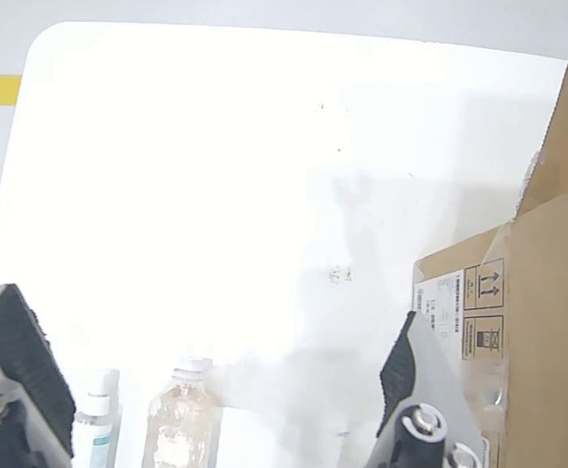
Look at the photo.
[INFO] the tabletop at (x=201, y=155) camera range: 0.439 m
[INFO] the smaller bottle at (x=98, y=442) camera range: 0.326 m
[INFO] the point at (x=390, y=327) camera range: 0.405 m
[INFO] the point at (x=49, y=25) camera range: 1.149 m
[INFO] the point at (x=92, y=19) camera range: 1.161 m
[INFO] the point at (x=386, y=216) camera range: 0.436 m
